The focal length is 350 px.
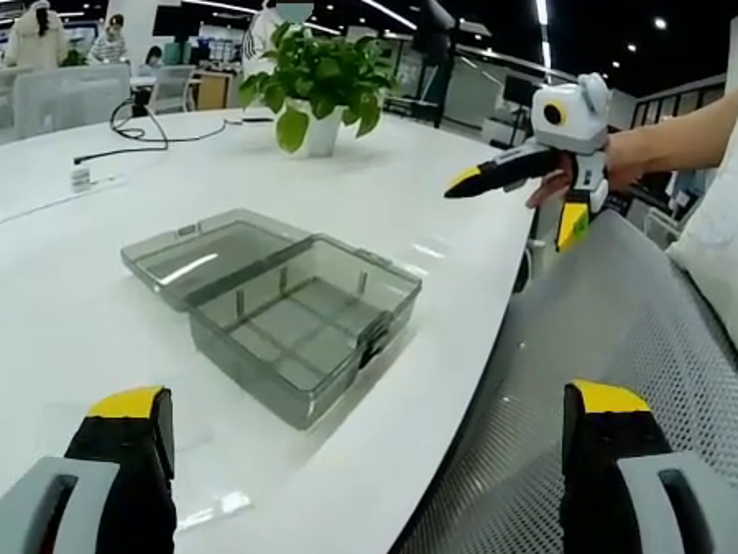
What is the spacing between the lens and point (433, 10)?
167.3cm

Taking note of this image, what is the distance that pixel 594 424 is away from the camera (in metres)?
0.078

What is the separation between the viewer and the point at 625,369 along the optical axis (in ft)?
0.545

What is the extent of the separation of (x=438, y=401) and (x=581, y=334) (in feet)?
0.408

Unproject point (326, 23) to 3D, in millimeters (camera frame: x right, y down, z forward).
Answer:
(-756, -4444, 4898)

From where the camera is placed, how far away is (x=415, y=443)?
0.216m

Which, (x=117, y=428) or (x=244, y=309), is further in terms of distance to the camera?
(x=244, y=309)

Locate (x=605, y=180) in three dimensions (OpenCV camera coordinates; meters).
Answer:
(0.272, -0.102, 0.317)

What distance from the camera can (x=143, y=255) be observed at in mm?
278

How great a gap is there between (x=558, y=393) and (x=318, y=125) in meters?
0.700

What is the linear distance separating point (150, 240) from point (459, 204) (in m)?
0.565

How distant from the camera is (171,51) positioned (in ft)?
9.346

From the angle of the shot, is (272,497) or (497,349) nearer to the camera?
(272,497)

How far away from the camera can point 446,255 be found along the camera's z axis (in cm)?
46.7

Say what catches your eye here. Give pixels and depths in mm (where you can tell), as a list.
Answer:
- potted plant (316, 86): 643 mm
- open plastic box (301, 324): 294 mm
- grey mesh chair (554, 388)

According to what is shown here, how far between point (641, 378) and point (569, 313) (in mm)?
126

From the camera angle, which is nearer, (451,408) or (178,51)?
(451,408)

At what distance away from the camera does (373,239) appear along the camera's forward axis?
465 mm
